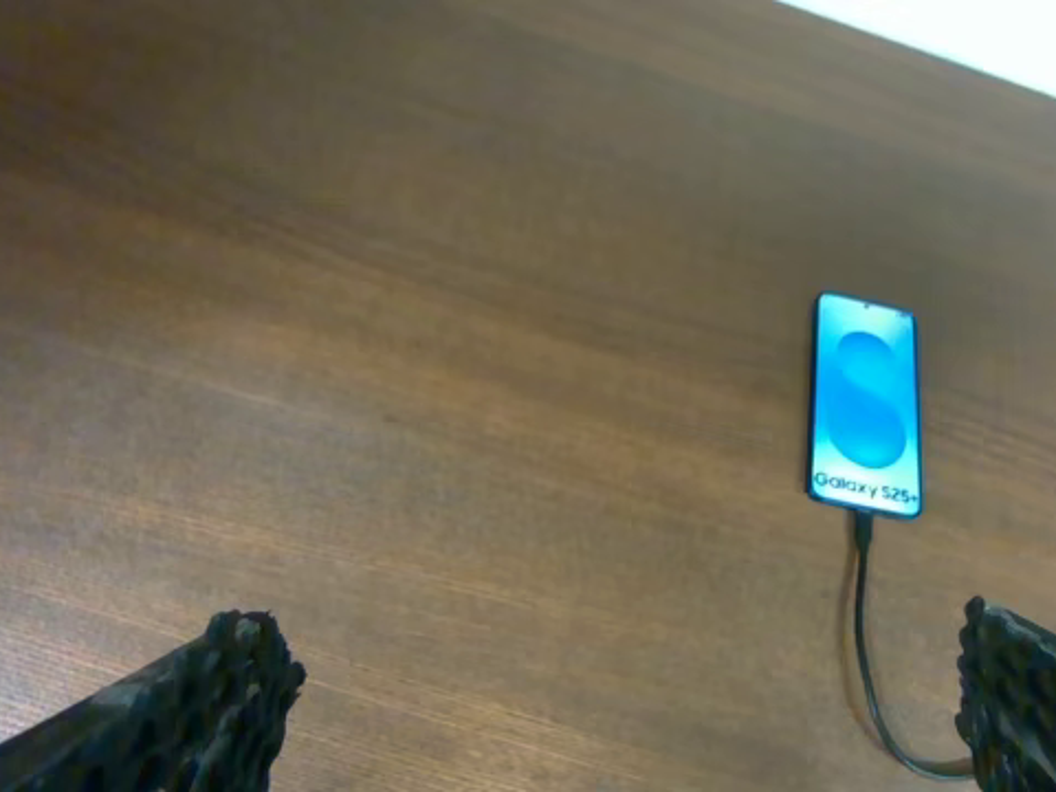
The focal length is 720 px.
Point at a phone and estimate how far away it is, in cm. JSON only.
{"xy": [867, 465], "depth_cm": 45.5}
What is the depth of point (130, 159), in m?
0.450
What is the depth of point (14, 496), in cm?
35.5
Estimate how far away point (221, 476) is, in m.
0.379
